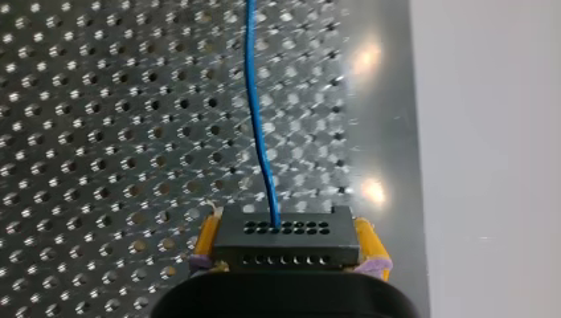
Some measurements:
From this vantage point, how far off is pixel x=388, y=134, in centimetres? around 29.8 cm
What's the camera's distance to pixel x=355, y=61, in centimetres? around 29.5 cm
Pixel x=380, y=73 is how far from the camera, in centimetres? around 29.7 cm
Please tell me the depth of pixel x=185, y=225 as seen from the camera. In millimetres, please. around 285 mm
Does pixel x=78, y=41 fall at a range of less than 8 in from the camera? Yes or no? no
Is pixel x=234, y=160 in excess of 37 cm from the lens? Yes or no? no
